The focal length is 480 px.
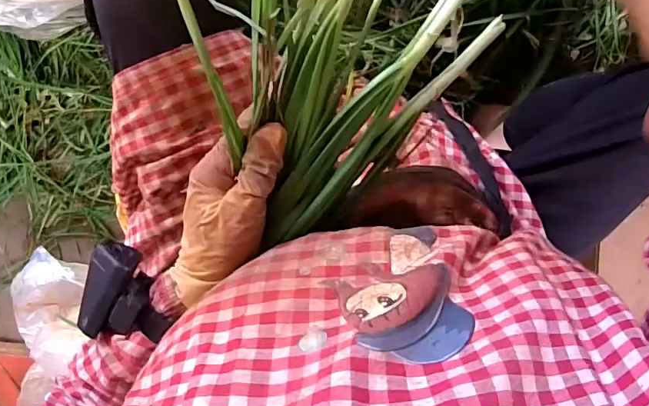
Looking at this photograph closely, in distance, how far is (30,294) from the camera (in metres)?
0.71

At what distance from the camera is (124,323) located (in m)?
0.30

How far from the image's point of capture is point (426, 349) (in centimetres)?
21.6

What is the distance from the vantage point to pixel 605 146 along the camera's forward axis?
42.6 cm

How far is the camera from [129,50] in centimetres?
33.7

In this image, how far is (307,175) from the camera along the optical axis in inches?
11.86

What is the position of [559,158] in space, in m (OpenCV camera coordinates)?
(0.247, -0.035, 0.457)

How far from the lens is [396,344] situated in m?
0.21

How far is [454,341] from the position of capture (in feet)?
0.72

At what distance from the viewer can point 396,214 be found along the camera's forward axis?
341 millimetres
